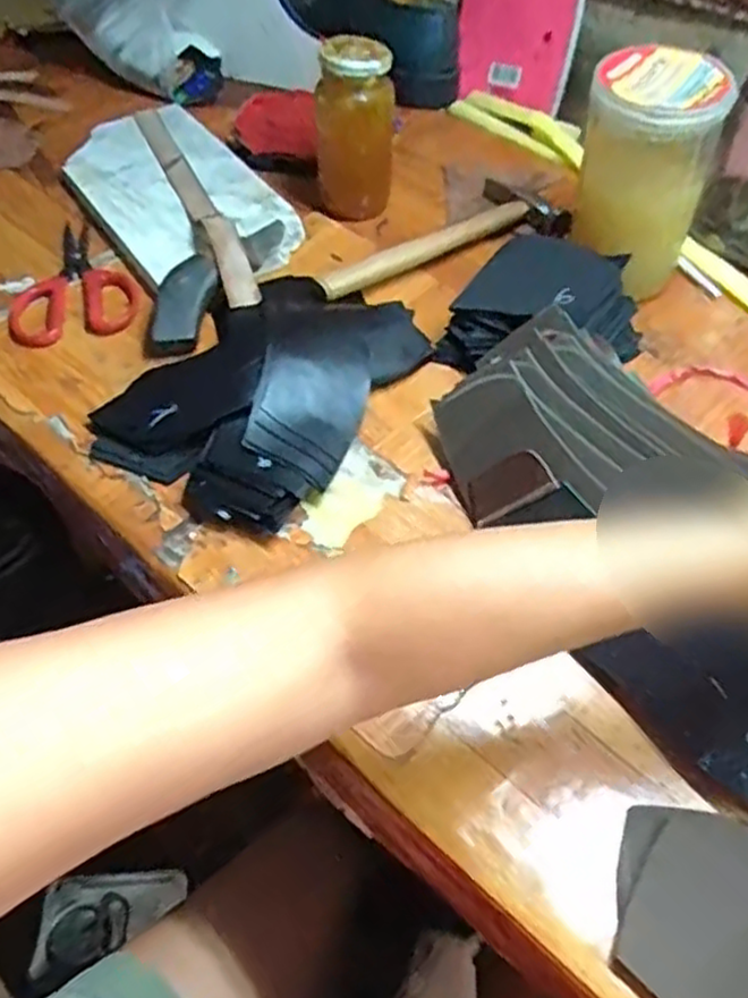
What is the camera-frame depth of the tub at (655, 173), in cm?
61.5
